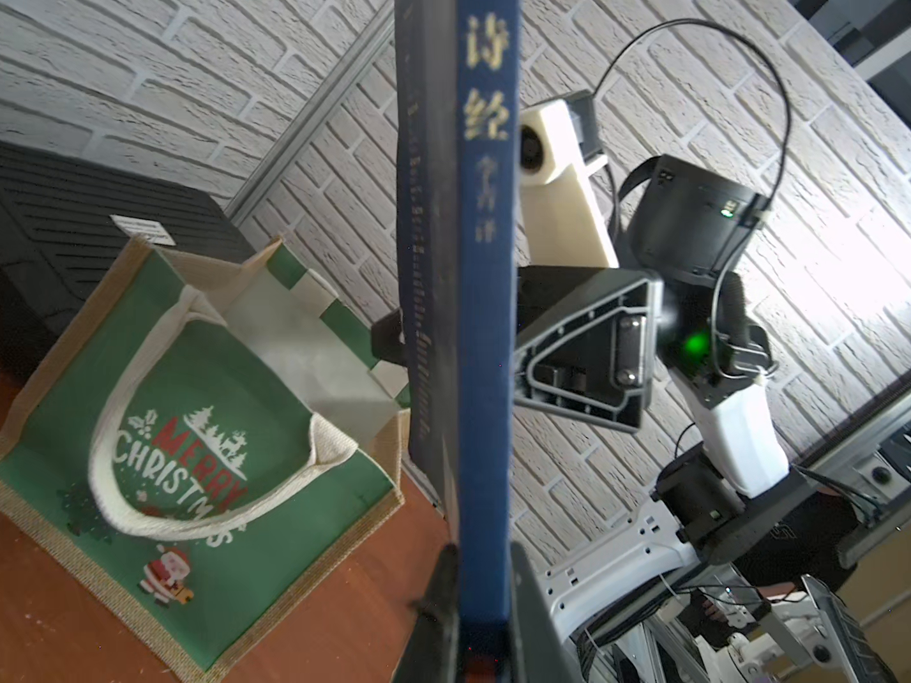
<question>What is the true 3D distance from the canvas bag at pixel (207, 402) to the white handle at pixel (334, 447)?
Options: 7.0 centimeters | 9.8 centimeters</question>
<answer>9.8 centimeters</answer>
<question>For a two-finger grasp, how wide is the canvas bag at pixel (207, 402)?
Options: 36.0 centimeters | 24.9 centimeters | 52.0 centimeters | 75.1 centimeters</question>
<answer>24.9 centimeters</answer>
